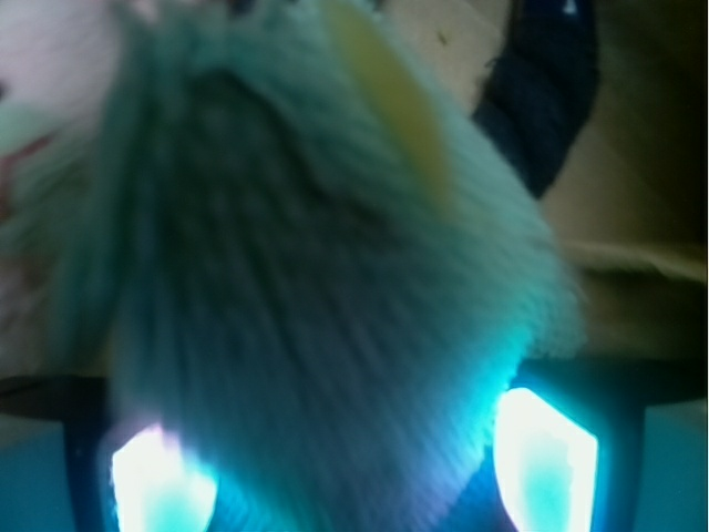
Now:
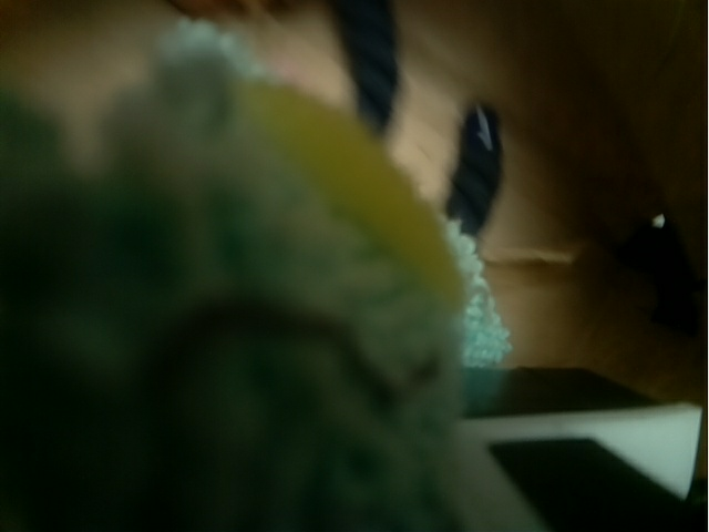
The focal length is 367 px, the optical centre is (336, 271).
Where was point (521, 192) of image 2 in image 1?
[620, 138]
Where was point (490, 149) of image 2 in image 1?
[580, 30]
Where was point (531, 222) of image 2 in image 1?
[629, 198]
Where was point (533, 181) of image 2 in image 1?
[644, 121]
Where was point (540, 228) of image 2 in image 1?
[642, 213]
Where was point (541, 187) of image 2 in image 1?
[656, 136]
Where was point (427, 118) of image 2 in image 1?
out of view
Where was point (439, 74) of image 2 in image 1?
out of view
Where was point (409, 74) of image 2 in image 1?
out of view
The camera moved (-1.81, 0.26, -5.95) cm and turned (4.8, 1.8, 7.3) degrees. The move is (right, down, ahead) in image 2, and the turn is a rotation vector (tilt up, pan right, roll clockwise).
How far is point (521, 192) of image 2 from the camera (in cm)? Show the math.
Same point in image 1: (620, 138)
Lens distortion: too large to triangulate
Depth by eye ≈ 12.4 cm
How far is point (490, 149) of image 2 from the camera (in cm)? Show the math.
Same point in image 1: (580, 30)
Lens distortion: too large to triangulate
Depth by eye ≈ 11.4 cm
